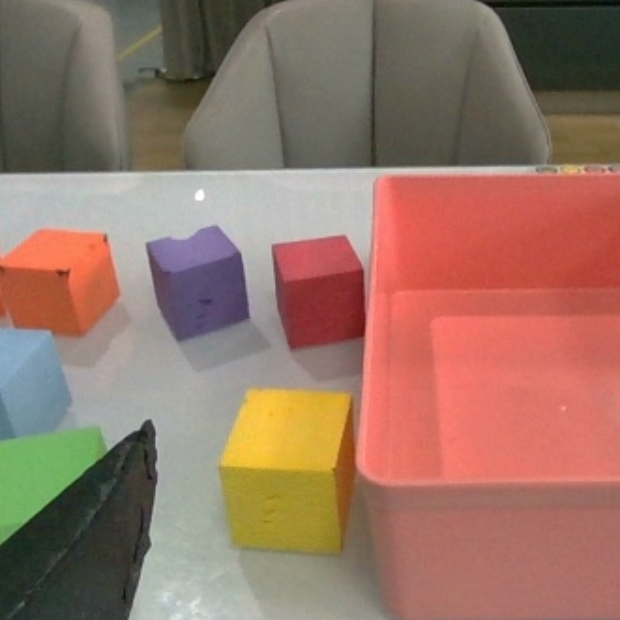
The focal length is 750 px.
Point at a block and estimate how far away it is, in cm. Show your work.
Location: (287, 465)
Edges: (286, 390), (286, 549)
Size in pixels = 549 - 390 = 159 px
Actual size: about 8.5 cm
Depth = focal length * actual size / size in pixels = 750 * 8.5 / 159 = 40.1 cm
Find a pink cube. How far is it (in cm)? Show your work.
Location: (317, 272)
Edges: (313, 238), (328, 342)
Size in pixels = sqrt((328 - 313)^2 + (342 - 238)^2) = 105 px
Actual size: about 8.1 cm
Depth = focal length * actual size / size in pixels = 750 * 8.1 / 105 = 57.9 cm
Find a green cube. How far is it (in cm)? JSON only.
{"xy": [17, 474], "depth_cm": 36.7}
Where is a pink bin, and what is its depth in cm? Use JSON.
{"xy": [590, 358], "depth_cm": 55.1}
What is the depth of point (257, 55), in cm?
100.3
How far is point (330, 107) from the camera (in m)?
1.04
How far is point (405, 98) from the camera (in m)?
1.03
